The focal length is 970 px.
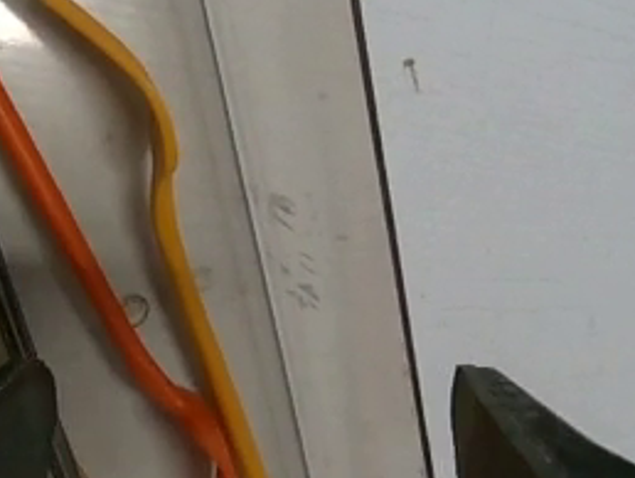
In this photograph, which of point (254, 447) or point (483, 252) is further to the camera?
point (483, 252)

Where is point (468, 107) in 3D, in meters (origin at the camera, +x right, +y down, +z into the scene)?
(0.043, -0.038, 0.282)

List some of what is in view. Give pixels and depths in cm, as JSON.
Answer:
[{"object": "slim orange plastic fork", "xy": [70, 257], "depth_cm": 21.6}, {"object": "wavy yellow-orange utensil", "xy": [175, 257], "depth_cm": 23.3}]

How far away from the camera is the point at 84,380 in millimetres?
232

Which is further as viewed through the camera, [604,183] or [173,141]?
[604,183]

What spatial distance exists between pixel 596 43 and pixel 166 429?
0.176 m

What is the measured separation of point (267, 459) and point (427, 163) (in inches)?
3.74

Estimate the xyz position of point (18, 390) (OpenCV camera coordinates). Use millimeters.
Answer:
(-41, 21, 131)

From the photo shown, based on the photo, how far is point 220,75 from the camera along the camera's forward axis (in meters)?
0.234

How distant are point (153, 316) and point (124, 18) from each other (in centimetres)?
7.2

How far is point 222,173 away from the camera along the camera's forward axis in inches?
9.44

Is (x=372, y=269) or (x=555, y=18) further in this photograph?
(x=555, y=18)

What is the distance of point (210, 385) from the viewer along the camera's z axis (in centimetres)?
24.9

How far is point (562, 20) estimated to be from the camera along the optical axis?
0.963 ft

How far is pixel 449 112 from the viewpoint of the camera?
10.94 inches

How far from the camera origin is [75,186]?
0.219m

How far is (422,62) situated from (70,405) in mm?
130

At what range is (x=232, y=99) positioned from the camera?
237 millimetres
